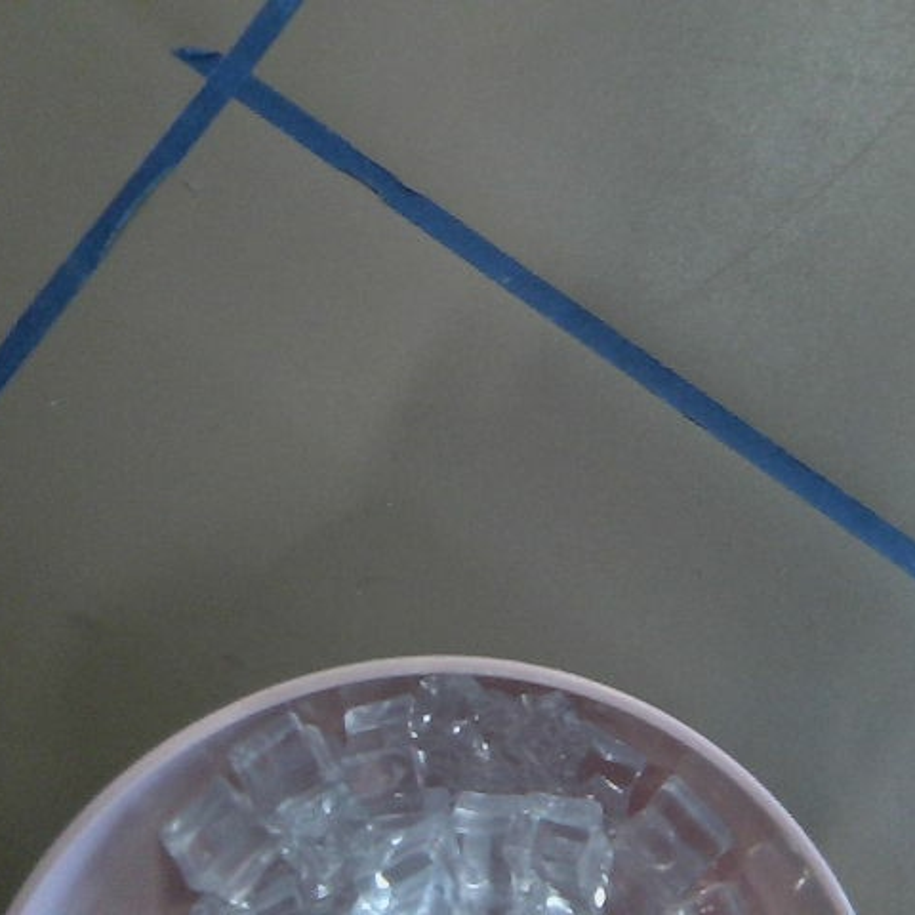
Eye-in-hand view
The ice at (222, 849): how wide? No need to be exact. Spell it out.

One inch

